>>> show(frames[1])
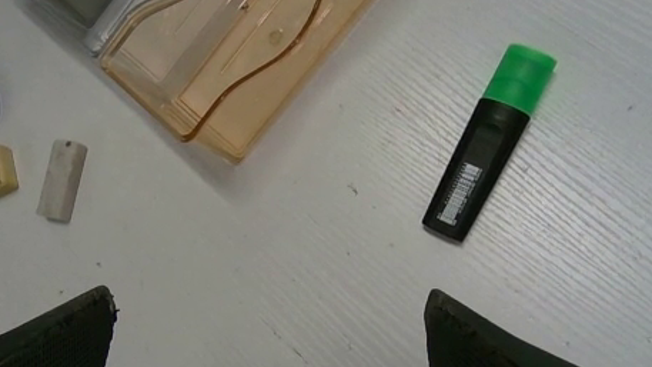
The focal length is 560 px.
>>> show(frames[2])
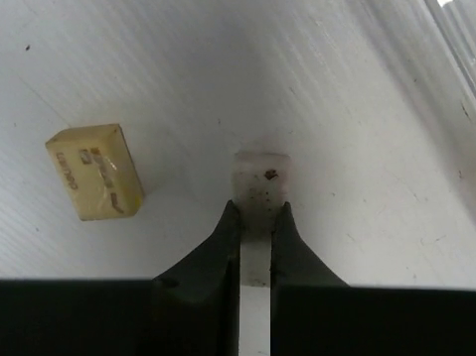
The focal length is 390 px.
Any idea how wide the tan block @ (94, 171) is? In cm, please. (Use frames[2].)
2.4 cm
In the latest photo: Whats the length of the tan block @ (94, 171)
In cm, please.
3.4 cm
